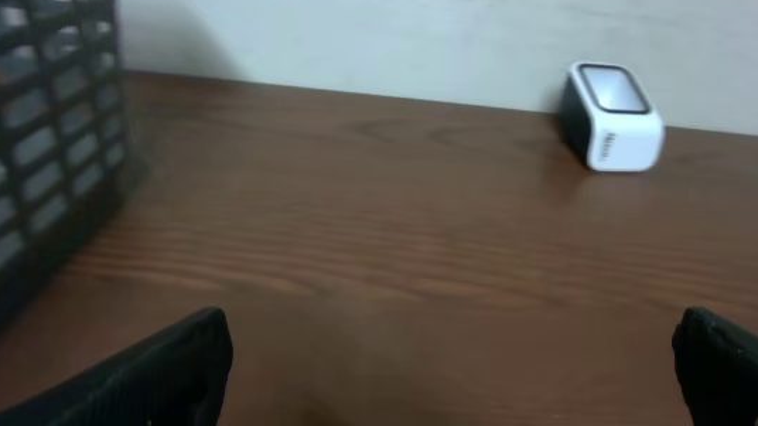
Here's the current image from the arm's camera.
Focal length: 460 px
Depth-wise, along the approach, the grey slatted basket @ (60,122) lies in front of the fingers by 18.0 cm.
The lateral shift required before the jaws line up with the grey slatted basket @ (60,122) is 22.7 cm to the left.
